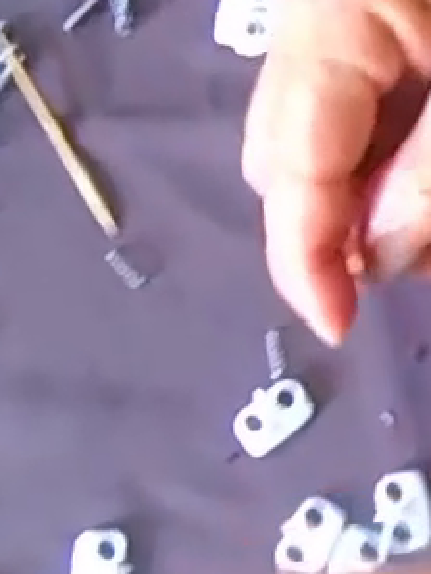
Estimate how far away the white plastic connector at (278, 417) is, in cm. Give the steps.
Edges: (236, 441), (305, 388)
True size ≈ 2.2 cm
Size in pixels = √((305 − 236)² + (441 − 388)²) = 87 px
Focal length ≈ 1190 px
Depth = focal length × true size / size in pixels = 1190 × 2.2 / 87 = 30.1 cm
